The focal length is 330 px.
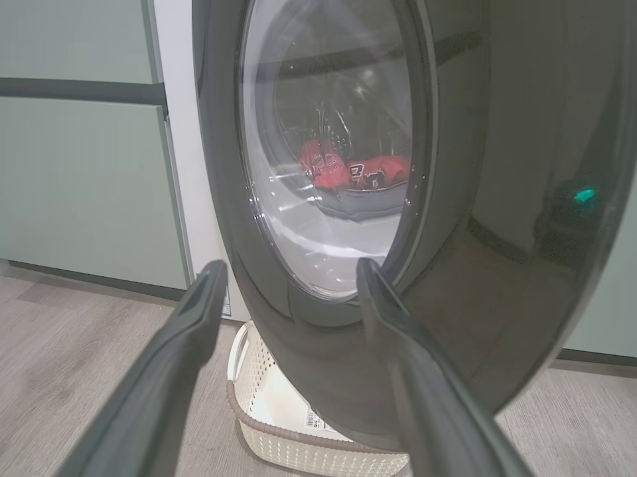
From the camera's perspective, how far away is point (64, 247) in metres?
0.708

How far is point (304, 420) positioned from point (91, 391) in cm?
42.3

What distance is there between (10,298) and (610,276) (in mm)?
1337

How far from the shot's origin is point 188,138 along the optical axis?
0.522 meters

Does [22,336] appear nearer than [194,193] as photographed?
No

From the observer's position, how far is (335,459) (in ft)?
1.433

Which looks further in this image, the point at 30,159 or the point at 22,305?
the point at 22,305

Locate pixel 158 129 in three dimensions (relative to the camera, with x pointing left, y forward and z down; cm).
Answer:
(26.7, 53.5, -18.3)

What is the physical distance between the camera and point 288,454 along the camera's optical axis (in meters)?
0.457

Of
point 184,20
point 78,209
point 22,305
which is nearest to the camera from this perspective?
point 184,20

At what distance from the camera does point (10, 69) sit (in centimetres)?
51.2

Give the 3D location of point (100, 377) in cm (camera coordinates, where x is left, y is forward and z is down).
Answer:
(44.3, 61.7, 28.5)

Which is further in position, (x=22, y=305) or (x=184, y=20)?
(x=22, y=305)

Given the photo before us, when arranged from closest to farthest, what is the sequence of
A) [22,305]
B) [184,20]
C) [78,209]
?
1. [184,20]
2. [78,209]
3. [22,305]

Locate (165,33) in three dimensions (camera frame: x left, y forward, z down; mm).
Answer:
(213, 446, -288)

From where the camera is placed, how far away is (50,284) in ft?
2.757

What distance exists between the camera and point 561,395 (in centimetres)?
67.2

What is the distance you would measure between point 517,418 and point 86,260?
0.978 metres

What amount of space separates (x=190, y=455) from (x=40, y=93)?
2.223 feet

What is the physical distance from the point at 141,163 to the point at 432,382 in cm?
63.5

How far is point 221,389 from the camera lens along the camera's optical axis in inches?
24.30

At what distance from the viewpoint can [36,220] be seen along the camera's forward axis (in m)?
0.677

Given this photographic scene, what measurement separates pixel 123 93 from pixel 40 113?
18.4cm
